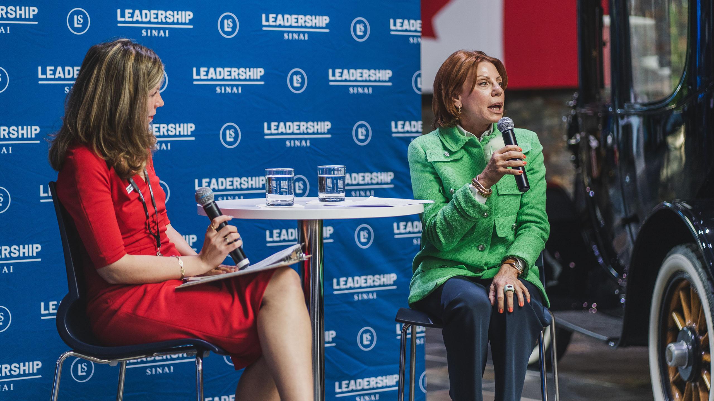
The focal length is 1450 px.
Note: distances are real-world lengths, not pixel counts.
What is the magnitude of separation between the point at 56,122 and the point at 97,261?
1.85m

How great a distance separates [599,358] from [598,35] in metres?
1.84

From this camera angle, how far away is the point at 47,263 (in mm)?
5598

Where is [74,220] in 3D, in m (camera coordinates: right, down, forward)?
(-0.74, 0.05, 3.84)

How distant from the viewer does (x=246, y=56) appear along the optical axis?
19.9 feet

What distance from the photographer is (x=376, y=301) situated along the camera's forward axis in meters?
6.50

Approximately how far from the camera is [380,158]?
6500 millimetres

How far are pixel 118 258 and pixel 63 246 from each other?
0.76 feet

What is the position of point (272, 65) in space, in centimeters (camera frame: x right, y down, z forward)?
(-36, -57, 614)

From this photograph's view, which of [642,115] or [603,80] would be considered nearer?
[642,115]

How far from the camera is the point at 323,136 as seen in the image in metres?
6.32

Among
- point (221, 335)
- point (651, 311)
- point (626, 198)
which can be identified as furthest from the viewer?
point (626, 198)

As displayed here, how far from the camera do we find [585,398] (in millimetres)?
6383

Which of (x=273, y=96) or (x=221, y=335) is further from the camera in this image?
(x=273, y=96)

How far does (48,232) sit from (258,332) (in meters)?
2.00

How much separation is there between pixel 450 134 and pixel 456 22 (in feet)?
29.1

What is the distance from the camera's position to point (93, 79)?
3.91 metres

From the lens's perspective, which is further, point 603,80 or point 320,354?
point 603,80

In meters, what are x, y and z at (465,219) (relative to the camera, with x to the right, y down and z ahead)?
(0.32, 0.06, 4.36)

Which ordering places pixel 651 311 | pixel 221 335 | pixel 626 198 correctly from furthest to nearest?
pixel 626 198
pixel 651 311
pixel 221 335

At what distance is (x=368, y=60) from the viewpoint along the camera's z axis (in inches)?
254

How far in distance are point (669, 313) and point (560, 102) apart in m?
9.40

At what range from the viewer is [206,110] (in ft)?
19.5
